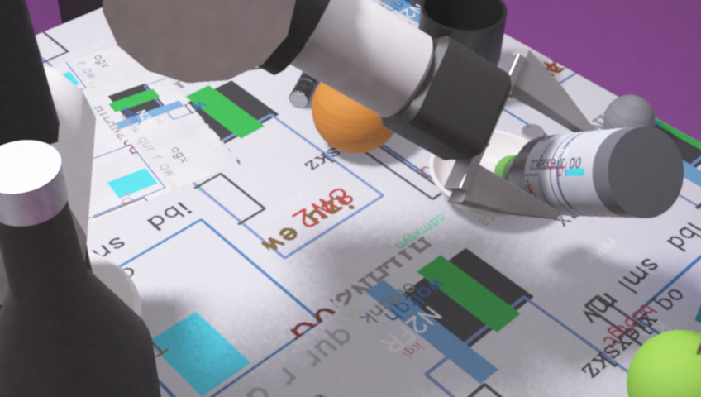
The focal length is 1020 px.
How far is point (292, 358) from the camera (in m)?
0.699
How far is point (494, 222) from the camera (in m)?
0.803
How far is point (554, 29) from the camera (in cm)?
249.8
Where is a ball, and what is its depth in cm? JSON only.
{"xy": [629, 113], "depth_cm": 84.9}
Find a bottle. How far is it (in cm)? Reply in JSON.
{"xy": [600, 172], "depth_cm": 58.1}
